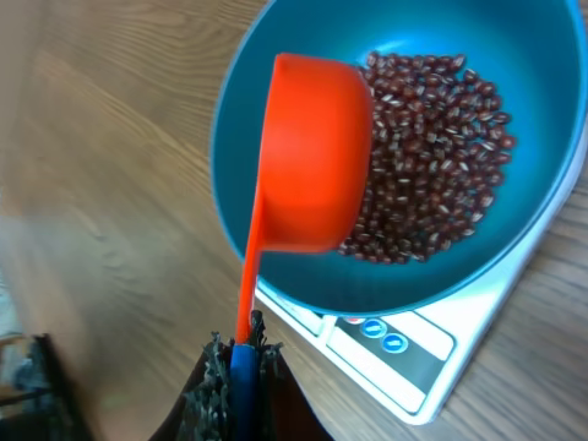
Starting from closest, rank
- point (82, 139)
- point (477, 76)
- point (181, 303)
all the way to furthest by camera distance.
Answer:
1. point (477, 76)
2. point (181, 303)
3. point (82, 139)

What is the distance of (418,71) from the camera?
217mm

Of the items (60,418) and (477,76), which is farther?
(60,418)

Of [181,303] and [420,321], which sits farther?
[181,303]

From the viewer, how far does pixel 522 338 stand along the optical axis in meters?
0.218

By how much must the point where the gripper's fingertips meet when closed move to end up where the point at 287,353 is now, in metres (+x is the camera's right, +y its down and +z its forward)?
(0.004, 0.067, 0.209)

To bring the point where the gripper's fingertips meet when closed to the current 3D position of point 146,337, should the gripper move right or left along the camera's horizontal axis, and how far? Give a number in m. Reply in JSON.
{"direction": "left", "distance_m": 0.149}

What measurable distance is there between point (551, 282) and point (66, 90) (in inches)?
26.88

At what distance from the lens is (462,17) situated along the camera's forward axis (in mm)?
199

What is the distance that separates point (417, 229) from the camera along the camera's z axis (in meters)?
0.205

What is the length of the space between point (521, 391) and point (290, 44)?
0.221m

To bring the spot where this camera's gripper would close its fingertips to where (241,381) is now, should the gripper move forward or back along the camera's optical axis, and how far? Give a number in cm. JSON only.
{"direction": "back", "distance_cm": 2.1}

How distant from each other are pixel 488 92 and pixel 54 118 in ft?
2.195

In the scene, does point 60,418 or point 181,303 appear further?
point 60,418

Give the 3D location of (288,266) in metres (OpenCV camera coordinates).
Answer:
(-0.003, 0.024, 0.209)

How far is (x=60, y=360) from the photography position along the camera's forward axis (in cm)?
52.9

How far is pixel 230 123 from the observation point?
22.8 cm

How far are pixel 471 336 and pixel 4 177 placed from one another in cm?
89.7

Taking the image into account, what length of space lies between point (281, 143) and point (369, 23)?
15.0 cm

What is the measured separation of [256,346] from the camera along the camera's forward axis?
0.275 feet

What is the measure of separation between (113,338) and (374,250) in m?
0.370

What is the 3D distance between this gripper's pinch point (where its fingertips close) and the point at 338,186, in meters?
0.052

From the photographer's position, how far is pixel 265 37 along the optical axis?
0.215 metres

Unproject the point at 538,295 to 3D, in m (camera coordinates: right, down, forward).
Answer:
(0.124, 0.039, 0.216)

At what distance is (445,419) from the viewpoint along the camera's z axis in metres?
0.235

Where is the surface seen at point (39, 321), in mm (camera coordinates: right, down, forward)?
(-400, 160, 586)

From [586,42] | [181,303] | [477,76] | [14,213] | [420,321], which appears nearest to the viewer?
[586,42]
